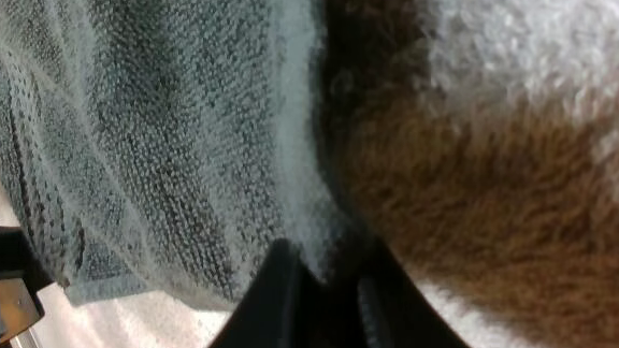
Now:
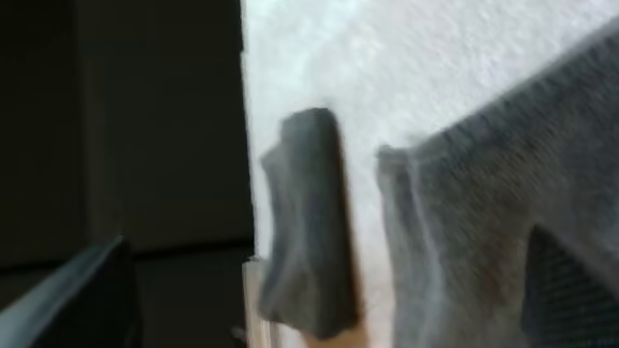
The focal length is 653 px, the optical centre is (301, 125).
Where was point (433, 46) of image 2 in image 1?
out of view
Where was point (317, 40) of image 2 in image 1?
out of view
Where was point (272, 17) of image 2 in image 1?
out of view
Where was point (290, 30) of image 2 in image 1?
out of view
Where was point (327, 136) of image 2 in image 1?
out of view
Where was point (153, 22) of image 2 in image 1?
out of view
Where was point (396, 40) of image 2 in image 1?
out of view
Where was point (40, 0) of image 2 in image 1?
out of view
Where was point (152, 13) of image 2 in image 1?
out of view
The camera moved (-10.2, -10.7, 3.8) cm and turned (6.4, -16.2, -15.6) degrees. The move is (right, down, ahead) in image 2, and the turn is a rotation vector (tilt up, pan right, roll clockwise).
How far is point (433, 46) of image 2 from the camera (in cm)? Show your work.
In image 1: out of view, so can't triangulate
Depth by eye ≈ 31.3 cm
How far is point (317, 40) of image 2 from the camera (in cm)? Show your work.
In image 1: out of view, so can't triangulate
Depth by eye ≈ 45.5 cm
